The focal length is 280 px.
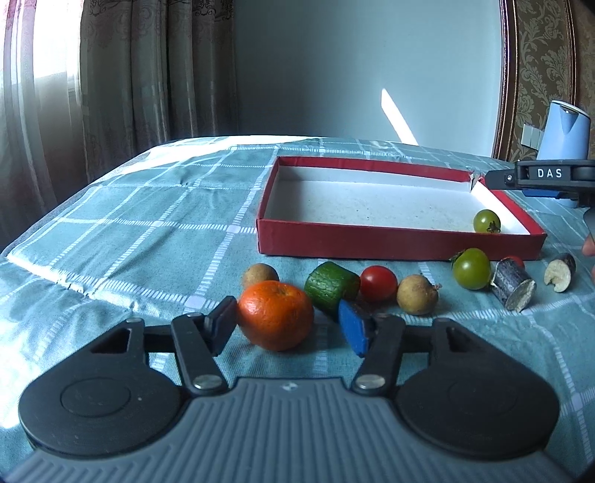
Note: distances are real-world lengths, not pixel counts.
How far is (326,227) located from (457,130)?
110.6 cm

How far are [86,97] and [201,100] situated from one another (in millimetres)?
594

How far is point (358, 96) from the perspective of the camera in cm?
106.8

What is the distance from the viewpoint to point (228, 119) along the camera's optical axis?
1262 millimetres

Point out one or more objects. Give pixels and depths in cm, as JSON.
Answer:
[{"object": "red tomato", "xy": [378, 283], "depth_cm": 18.1}, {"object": "red box", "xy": [371, 245], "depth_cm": 21.8}, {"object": "orange mandarin", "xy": [275, 313], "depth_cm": 13.1}]

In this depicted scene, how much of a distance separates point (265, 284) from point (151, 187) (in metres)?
0.307

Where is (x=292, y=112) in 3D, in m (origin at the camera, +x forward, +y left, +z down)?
(1.199, -0.016, -0.575)

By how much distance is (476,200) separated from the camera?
1.135 ft

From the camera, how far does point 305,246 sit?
223 mm

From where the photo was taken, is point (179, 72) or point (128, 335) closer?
point (128, 335)

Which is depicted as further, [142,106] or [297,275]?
[142,106]

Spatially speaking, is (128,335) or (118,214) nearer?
(128,335)

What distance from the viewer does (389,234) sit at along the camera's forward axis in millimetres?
209

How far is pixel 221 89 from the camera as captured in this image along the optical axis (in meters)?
1.167

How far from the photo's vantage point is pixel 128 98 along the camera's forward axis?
0.703m

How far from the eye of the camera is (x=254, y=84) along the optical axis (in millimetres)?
1183

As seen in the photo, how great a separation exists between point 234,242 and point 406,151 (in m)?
0.499

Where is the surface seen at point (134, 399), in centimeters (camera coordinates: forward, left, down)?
(4.8, 3.5, 3.7)
